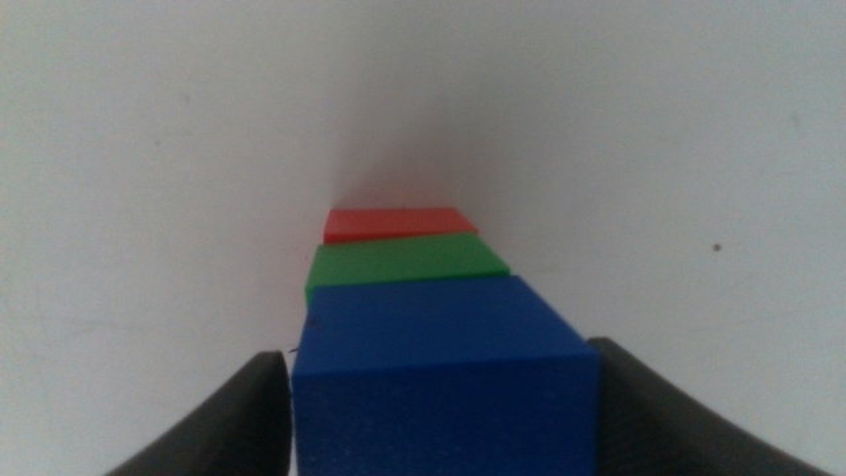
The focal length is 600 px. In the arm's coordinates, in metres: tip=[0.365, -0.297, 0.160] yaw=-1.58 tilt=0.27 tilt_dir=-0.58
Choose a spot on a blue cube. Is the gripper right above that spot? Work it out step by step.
Blue cube: pixel (443, 389)
Spot straight below the gripper: (448, 384)
Gap right in the picture ~ -0.002 m
Gap up in the picture ~ 0.001 m
Picture right, in the arm's axes = (cos(yaw), sin(yaw)) = (cos(-1.58), sin(-1.58)) = (-0.009, -1.000)
Picture up, in the arm's axes = (-sin(yaw), cos(yaw)) = (1.000, -0.009)
Move = gap right * picture right + gap up * picture up = -0.002 * (-0.009, -1.000) + 0.001 * (1.000, -0.009) = (0.001, 0.002) m
Goal = tip + move = (0.365, -0.297) + (0.001, 0.002) = (0.366, -0.295) m
Length of the move = sqrt(0.001**2 + 0.002**2) = 0.002 m
Lined up (within 0.02 m)? 0.002 < 0.02, so yes
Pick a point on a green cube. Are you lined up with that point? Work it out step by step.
Green cube: pixel (395, 262)
Spot straight below the gripper: (448, 384)
Gap right in the picture ~ -0.003 m
Gap up in the picture ~ 0.012 m
Picture right, in the arm's axes = (cos(yaw), sin(yaw)) = (cos(-1.58), sin(-1.58)) = (-0.009, -1.000)
Picture up, in the arm's axes = (-sin(yaw), cos(yaw)) = (1.000, -0.009)
Move = gap right * picture right + gap up * picture up = -0.003 * (-0.009, -1.000) + 0.012 * (1.000, -0.009) = (0.012, 0.003) m
Goal = tip + move = (0.365, -0.297) + (0.012, 0.003) = (0.377, -0.294) m
Length of the move = sqrt(0.012**2 + 0.003**2) = 0.012 m
Lined up (within 0.02 m)? 0.012 < 0.02, so yes
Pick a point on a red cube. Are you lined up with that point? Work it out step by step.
Red cube: pixel (395, 221)
Spot straight below the gripper: (448, 384)
Gap right in the picture ~ 0.001 m
Gap up in the picture ~ 0.020 m
Picture right, in the arm's axes = (cos(yaw), sin(yaw)) = (cos(-1.58), sin(-1.58)) = (-0.009, -1.000)
Picture up, in the arm's axes = (-sin(yaw), cos(yaw)) = (1.000, -0.009)
Move = gap right * picture right + gap up * picture up = 0.001 * (-0.009, -1.000) + 0.020 * (1.000, -0.009) = (0.020, -0.001) m
Goal = tip + move = (0.365, -0.297) + (0.020, -0.001) = (0.385, -0.298) m
Length of the move = sqrt(0.020**2 + (-0.001)**2) = 0.02002 m
Lined up (within 0.02 m)? 0.02002 >= 0.02, so no
